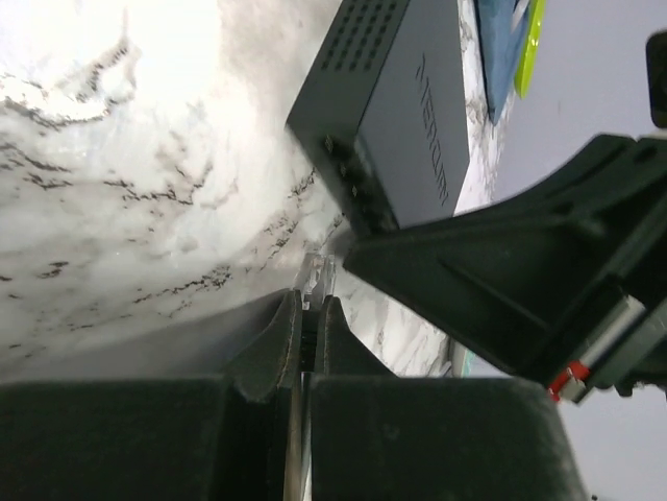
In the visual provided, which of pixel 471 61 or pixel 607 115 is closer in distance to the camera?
pixel 471 61

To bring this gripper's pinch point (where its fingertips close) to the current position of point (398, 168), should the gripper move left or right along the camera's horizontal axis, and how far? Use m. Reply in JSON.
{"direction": "right", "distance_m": 0.030}

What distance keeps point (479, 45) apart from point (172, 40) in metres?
0.336

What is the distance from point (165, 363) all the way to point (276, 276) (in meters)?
0.048

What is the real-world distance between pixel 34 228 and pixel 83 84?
0.026 metres

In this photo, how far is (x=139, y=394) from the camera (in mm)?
33

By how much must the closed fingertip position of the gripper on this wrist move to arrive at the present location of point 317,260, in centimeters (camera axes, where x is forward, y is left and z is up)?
(1.2, 0.1, 1.7)

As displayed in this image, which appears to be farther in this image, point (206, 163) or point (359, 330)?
point (359, 330)

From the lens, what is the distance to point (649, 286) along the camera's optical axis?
0.142 m

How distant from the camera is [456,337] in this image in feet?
0.523

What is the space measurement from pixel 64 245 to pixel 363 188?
3.82 inches

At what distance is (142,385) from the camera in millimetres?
34

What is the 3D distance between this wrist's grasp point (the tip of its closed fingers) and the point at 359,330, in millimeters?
82

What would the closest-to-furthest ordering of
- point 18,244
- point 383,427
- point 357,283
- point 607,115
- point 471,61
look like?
point 383,427 → point 18,244 → point 357,283 → point 471,61 → point 607,115

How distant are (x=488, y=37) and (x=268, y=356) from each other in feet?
1.122

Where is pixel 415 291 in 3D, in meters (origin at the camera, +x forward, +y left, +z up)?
(0.162, -0.031, -0.014)

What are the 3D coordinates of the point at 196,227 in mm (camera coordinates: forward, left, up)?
(102, 35, 7)

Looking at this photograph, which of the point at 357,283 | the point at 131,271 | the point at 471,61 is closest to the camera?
the point at 131,271

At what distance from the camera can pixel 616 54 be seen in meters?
0.653

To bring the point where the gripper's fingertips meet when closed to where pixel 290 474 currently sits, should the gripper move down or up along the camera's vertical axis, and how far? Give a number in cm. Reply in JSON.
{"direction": "down", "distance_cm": 1.8}

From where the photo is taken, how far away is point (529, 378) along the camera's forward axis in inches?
6.12

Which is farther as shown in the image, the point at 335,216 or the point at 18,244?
the point at 335,216

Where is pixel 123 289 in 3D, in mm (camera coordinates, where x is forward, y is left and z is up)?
(87, 46, -7)

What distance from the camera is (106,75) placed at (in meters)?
0.074

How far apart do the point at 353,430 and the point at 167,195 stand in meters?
0.077

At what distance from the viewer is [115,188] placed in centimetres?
8.0

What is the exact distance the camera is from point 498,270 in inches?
6.16
